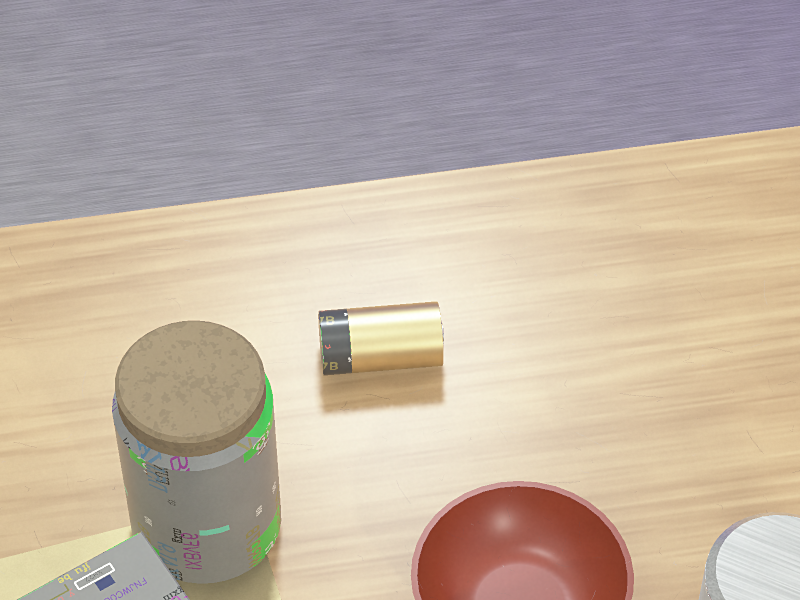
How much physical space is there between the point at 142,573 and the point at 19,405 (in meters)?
0.26

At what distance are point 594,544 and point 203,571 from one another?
18.6cm

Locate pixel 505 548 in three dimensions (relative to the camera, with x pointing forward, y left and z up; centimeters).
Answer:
(115.7, -5.1, -12.0)

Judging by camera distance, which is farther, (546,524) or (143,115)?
(143,115)

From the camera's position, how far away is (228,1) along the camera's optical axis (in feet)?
8.56

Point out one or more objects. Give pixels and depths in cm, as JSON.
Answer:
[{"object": "jar", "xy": [198, 449], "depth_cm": 105.8}]

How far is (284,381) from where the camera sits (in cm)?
122.3

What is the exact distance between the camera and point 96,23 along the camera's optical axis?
258.9cm

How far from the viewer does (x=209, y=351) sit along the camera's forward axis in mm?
1081

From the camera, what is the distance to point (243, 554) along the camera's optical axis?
1135 millimetres

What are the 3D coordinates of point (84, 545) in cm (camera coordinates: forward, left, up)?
(116.4, 15.3, -11.9)

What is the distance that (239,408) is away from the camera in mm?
1063

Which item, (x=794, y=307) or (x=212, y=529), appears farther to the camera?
(x=794, y=307)

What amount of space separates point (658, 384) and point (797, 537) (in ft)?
0.69

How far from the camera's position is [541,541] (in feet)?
3.80

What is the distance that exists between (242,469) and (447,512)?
0.11 meters

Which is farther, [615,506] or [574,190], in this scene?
[574,190]

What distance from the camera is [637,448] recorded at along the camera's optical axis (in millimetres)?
1199
